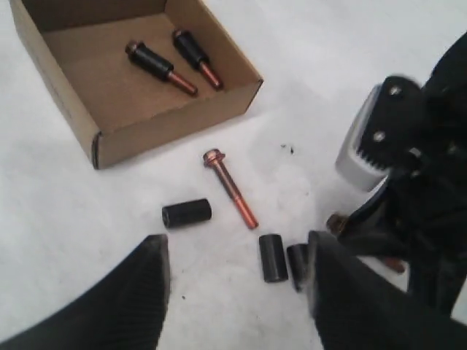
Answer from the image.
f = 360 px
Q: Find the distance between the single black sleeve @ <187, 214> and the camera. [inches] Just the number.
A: 10.1
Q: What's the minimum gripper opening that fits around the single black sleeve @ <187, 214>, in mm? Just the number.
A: 17
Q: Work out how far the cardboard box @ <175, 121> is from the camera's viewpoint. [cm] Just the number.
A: 26.7
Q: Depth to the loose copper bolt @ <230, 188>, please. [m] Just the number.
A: 0.285
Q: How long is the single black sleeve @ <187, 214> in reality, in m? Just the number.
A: 0.036
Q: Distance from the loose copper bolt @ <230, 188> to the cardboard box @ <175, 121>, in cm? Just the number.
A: 6.8
